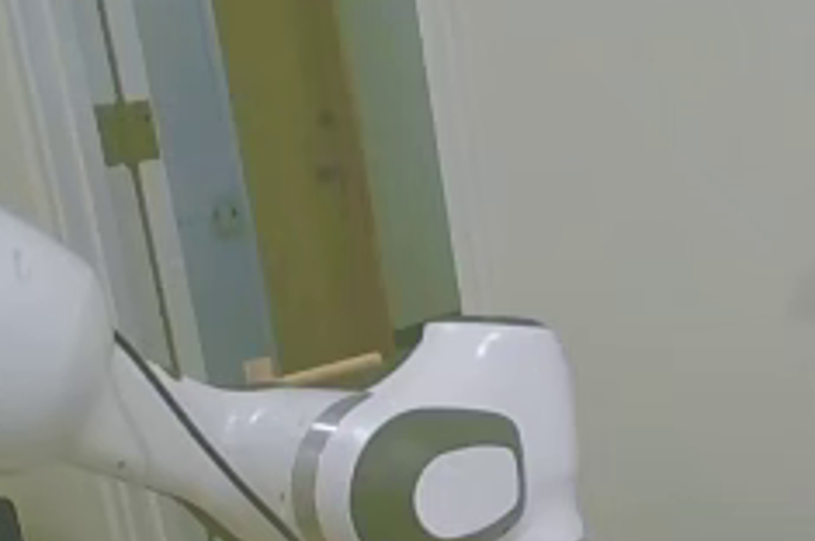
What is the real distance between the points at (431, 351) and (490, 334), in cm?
3.3
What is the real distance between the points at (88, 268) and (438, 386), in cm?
20.3
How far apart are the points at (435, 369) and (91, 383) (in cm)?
20.7
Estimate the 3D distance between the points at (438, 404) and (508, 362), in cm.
5.4
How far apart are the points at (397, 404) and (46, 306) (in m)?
0.203
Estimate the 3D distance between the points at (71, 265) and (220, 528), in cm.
24.1
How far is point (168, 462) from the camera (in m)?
0.701
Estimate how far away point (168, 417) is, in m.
0.698
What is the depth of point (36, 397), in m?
0.521
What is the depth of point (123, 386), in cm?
67.2
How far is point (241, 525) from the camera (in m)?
0.733
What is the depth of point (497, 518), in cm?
69.9
